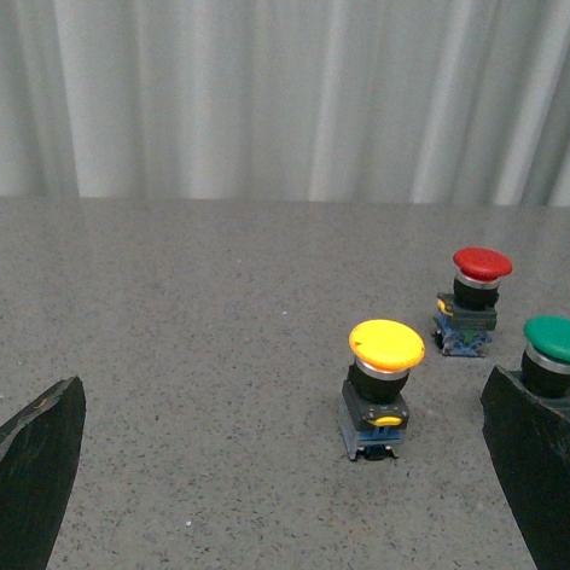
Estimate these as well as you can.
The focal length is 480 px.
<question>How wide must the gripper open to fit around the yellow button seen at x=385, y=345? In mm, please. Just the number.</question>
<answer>39</answer>
